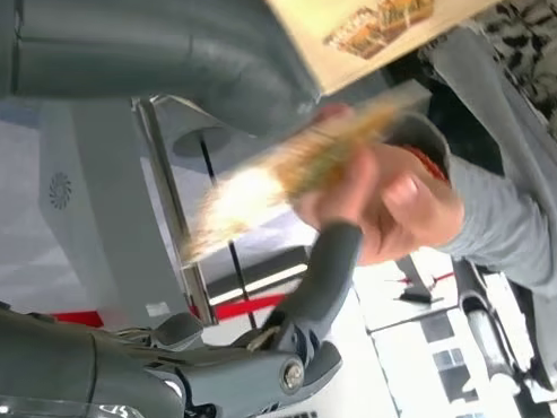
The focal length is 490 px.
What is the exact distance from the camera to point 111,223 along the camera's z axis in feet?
3.78

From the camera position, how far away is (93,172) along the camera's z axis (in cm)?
119.7

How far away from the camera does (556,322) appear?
1.68 metres

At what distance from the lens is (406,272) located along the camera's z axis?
12.633 ft

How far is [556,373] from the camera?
165.0 centimetres

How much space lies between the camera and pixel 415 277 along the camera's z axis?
3.80 metres

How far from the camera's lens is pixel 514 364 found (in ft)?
6.14

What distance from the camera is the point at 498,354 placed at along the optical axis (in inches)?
73.35

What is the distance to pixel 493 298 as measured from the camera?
76.54 inches
